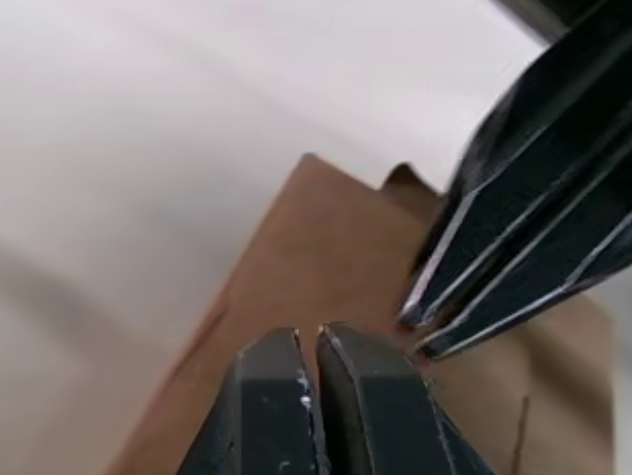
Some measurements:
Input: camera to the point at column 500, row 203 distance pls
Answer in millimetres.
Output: About 108 mm from the camera.
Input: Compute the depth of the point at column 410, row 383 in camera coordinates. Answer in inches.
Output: 3.0 in, roughly.
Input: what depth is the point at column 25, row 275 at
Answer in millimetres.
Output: Roughly 180 mm.
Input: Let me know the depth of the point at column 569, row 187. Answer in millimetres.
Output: Looks like 111 mm.
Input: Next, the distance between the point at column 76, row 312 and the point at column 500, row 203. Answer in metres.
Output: Best guess: 0.107 m.
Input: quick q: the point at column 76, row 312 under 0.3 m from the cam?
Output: Yes.
